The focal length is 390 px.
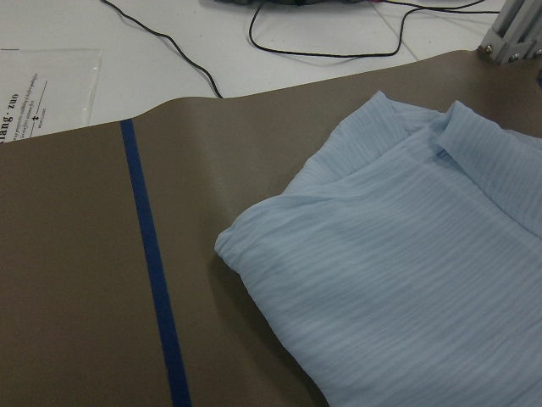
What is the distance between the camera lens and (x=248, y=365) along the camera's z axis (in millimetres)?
236

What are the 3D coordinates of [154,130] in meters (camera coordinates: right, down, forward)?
(-0.099, -0.064, 0.333)

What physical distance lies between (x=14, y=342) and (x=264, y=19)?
549mm

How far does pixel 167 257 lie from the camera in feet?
0.892

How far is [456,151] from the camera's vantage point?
0.328 metres

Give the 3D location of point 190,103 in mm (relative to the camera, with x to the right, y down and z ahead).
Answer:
(-71, -91, 348)

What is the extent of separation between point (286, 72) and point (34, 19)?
38.5 centimetres

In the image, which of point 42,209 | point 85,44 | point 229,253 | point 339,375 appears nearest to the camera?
point 339,375

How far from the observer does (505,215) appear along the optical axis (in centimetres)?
30.6

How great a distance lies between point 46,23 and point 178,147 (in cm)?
42.0

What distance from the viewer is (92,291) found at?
0.256 meters

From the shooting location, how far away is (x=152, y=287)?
10.22 inches

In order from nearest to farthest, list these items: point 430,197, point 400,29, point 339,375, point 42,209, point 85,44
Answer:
point 339,375
point 42,209
point 430,197
point 85,44
point 400,29

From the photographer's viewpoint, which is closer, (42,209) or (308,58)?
(42,209)

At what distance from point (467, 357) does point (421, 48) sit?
49.3 cm

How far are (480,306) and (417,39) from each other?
480 mm

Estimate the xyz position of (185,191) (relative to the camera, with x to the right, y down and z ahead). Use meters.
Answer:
(-0.066, -0.011, 0.303)

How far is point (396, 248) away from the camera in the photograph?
286 millimetres

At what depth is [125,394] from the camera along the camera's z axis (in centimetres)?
22.4

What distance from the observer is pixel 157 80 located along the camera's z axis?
1.714 feet

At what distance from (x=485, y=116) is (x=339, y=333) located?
0.843ft

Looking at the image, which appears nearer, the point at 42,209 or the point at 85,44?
the point at 42,209

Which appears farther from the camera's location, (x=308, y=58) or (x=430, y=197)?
(x=308, y=58)
